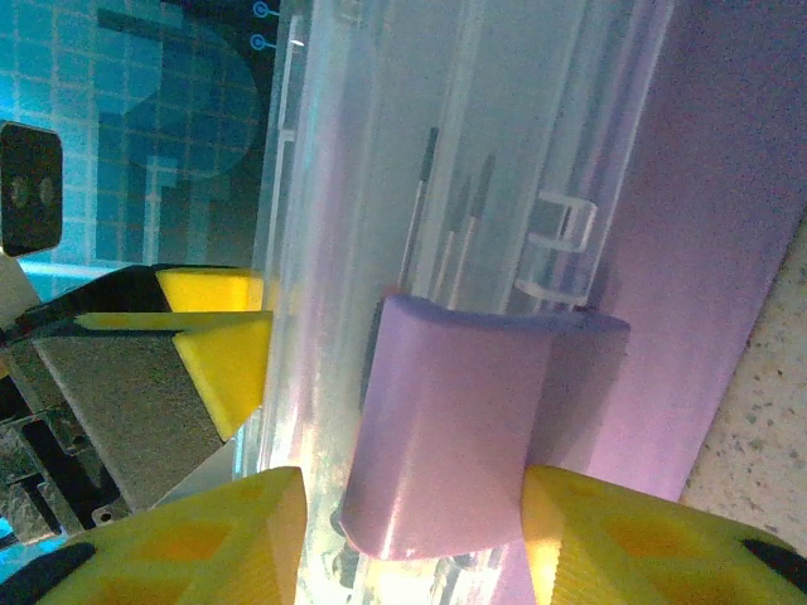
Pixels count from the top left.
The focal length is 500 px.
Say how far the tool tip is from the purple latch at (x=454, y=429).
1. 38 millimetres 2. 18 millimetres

2

